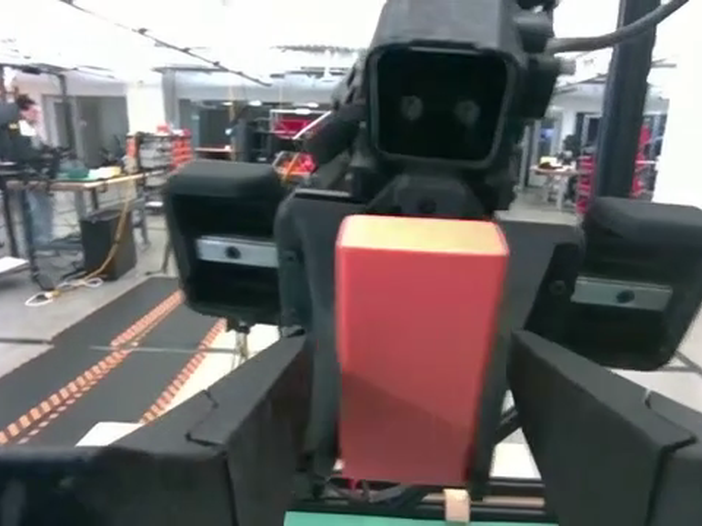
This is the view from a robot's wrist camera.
depth of the surface at (x=218, y=54)
Answer:
Approx. 5.14 m
Between the surface at (x=189, y=73) and the surface at (x=519, y=282), which is nearer the lens?
Answer:
The surface at (x=519, y=282)
Checking: how far is the surface at (x=41, y=148) from my camera right now?
Answer:
Approx. 4.12 m
Is it the case that the surface at (x=157, y=57) lies farther from the camera than the surface at (x=467, y=336)? Answer yes or no.
Answer:
Yes
